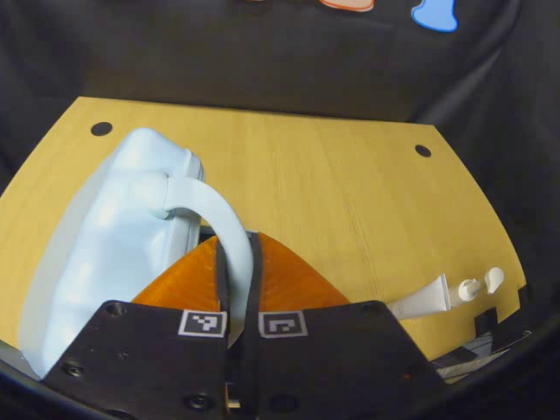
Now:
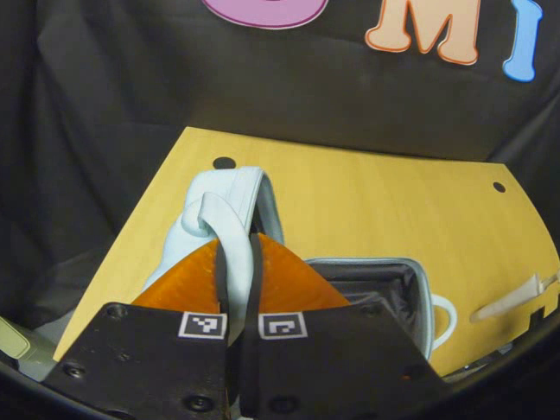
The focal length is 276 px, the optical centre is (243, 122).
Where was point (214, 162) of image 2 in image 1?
[93, 128]
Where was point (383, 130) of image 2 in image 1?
[267, 88]
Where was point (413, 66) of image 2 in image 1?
[288, 16]
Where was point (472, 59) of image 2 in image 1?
[366, 4]
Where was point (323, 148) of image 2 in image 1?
[205, 109]
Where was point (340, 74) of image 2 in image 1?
[203, 30]
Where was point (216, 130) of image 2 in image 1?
[104, 98]
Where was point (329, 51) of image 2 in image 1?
[188, 7]
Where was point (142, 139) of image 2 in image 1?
[43, 113]
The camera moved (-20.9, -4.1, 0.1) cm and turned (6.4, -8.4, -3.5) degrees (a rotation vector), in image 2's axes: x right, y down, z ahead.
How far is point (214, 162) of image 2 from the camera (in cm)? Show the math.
Same point in image 1: (93, 128)
Lens distortion: too large to triangulate
Estimated depth ≈ 62.9 cm
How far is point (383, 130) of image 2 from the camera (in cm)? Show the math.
Same point in image 1: (267, 88)
Lens distortion: too large to triangulate
Estimated depth ≈ 67.2 cm
